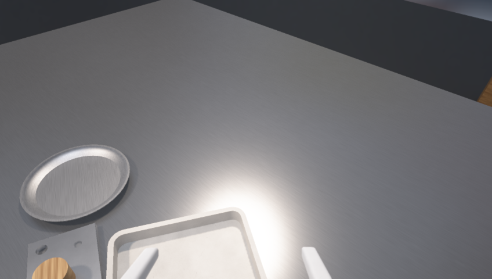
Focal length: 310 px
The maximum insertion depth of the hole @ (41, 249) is 0.8 centimetres.
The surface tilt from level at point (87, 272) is 0°.
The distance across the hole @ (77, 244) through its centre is 1.0 centimetres.
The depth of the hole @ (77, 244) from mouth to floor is 0.3 centimetres.
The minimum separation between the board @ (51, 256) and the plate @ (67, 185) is 1.5 centimetres.
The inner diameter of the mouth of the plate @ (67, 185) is 16.0 centimetres.
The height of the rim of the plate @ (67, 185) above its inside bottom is 1.2 centimetres.
